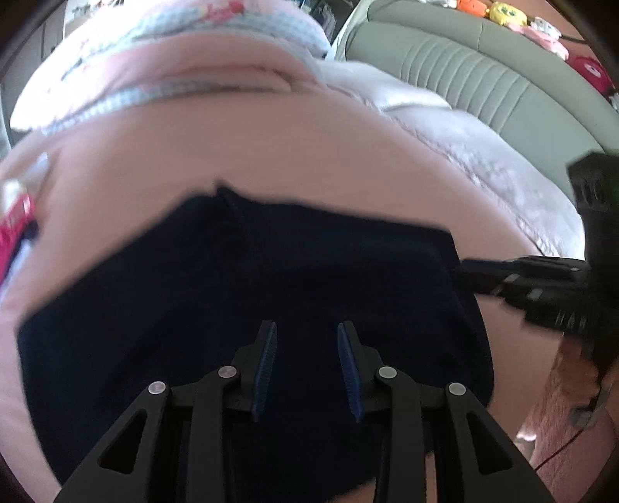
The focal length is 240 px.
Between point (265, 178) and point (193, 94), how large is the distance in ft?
1.51

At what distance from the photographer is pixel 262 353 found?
0.285 ft

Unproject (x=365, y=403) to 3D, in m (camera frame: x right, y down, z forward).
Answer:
(0.019, 0.045, 0.065)

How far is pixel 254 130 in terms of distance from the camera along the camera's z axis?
337 mm

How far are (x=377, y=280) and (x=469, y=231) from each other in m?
0.20

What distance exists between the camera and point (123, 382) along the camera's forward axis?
0.12 metres

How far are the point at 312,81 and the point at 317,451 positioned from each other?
2.429 ft

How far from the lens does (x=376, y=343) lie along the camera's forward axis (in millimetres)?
170

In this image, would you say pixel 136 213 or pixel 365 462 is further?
pixel 136 213

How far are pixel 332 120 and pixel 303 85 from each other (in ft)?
0.77

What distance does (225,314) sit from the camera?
0.535ft

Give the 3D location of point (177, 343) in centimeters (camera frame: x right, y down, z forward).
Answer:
(-9.1, 5.6, 14.4)

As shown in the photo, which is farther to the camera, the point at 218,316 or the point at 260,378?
the point at 218,316

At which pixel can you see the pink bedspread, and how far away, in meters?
[290, 154], 0.302 meters

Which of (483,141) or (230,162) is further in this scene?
(483,141)

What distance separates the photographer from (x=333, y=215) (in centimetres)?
23.9

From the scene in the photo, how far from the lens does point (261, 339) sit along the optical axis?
0.312 feet

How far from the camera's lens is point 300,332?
16.5cm
